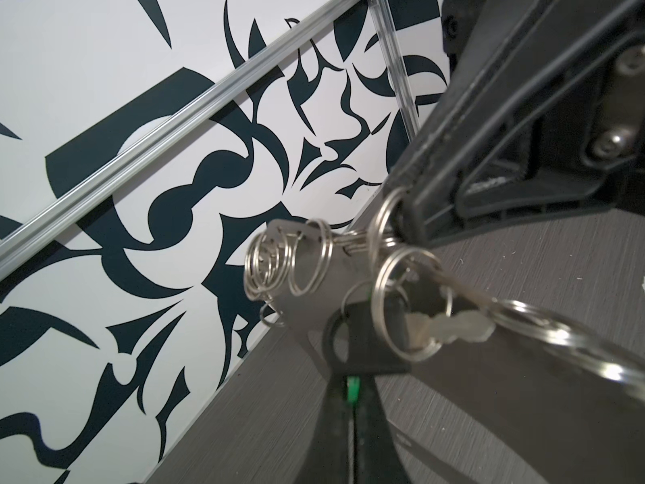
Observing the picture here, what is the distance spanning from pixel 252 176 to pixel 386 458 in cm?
58.1

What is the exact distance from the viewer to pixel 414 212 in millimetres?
61

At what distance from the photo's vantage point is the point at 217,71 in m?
0.50

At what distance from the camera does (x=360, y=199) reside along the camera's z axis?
0.79 metres

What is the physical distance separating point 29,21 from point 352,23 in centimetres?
57.3

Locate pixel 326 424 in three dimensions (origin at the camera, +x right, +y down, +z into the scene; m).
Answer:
(0.002, 0.045, 0.073)

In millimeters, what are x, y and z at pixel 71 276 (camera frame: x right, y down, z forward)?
(-378, 47, 454)

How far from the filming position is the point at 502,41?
0.06 metres

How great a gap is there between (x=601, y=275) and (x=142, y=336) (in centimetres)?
77.2

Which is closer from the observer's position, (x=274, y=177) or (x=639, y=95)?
(x=639, y=95)

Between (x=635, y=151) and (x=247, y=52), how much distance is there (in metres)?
0.59

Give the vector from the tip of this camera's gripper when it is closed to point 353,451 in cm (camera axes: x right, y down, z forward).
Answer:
(-0.1, -0.1, -3.1)

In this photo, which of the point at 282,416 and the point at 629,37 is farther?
the point at 282,416

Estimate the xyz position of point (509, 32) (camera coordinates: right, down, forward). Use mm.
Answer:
(47, -49, 62)

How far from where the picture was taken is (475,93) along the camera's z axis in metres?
0.06

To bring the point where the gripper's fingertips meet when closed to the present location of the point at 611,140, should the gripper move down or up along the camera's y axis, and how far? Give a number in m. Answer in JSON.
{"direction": "up", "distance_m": 0.075}

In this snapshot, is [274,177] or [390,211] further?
[274,177]

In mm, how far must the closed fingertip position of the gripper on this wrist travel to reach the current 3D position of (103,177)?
482

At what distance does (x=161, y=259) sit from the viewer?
523 millimetres

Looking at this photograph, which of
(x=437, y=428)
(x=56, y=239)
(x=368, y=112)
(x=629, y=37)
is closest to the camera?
(x=629, y=37)

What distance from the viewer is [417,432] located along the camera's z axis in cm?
37.8

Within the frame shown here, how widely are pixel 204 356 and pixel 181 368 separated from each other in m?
0.04

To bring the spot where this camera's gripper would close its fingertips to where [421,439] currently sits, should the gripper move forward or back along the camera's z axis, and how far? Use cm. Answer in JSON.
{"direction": "forward", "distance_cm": 27.6}

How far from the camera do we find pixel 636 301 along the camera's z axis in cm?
33.1

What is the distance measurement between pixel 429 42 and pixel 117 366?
931 mm

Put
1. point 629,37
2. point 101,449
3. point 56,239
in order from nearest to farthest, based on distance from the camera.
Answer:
1. point 629,37
2. point 56,239
3. point 101,449

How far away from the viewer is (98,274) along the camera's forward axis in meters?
0.47
